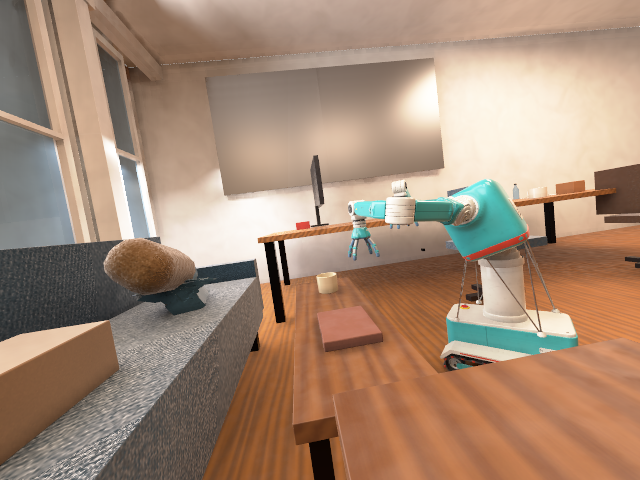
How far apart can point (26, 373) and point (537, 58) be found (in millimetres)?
6105

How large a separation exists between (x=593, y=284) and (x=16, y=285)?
3.421m

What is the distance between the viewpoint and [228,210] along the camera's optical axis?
3.577m

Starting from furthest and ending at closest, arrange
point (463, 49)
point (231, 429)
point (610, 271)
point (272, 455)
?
1. point (463, 49)
2. point (610, 271)
3. point (231, 429)
4. point (272, 455)

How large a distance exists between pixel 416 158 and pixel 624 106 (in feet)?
12.264

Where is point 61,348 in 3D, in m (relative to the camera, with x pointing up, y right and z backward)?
(-0.229, -0.545, -0.514)

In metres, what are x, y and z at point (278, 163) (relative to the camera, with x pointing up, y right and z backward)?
(1.105, -0.599, -3.523)

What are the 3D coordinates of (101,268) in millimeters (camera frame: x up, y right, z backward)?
(-134, -1026, -1145)

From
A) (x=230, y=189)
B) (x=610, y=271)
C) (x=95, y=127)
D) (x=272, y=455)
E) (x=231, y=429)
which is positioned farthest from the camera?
(x=230, y=189)

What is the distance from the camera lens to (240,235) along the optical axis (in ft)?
11.858

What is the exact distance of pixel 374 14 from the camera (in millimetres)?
3023

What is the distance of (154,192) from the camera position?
3.471 meters

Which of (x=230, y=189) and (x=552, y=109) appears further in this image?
(x=552, y=109)

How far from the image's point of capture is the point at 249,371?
1412 mm

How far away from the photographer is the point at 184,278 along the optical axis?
106.9cm

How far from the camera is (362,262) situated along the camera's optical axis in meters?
3.807

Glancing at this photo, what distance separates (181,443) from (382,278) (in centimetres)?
270.4

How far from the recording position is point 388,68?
3.583m

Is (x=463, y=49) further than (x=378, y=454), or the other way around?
(x=463, y=49)

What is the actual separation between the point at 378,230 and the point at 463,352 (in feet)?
9.155

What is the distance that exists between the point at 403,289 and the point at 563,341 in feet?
5.106

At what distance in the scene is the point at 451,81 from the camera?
3761mm

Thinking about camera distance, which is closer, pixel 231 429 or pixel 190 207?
pixel 231 429
